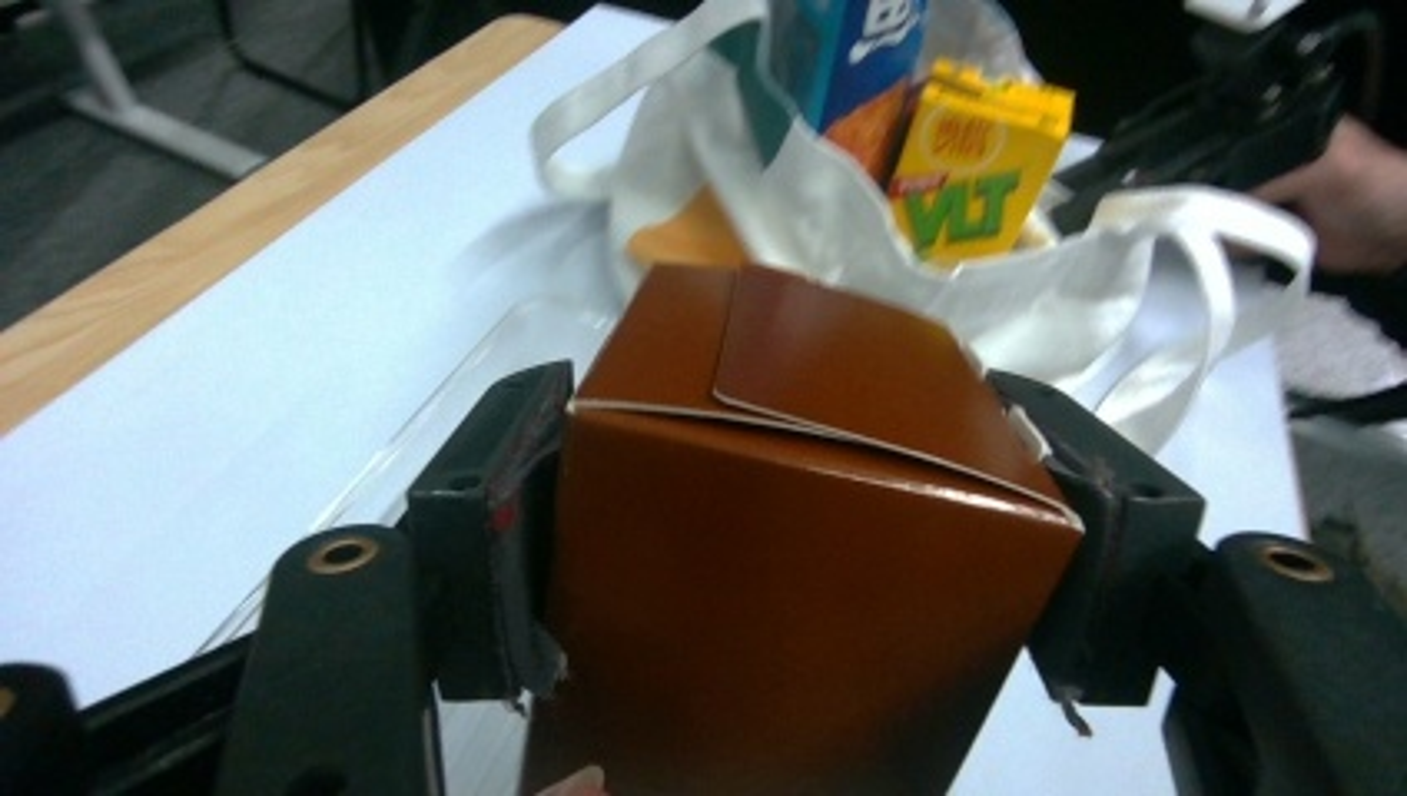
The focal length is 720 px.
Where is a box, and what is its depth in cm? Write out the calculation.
Pixel: (817, 525)
Opposite edges: (558, 520), (1055, 577)
Span in pixels = √((1055 − 558)² + (577 − 520)²) = 500 px
True span ≈ 5.2 cm
Depth = focal length × true span ÷ span in pixels = 720 × 5.2 ÷ 500 = 7.5 cm
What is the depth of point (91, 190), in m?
1.316
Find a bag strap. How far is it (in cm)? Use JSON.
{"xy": [579, 107], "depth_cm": 30.6}
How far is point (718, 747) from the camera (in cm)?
8.7
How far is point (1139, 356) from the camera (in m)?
0.373
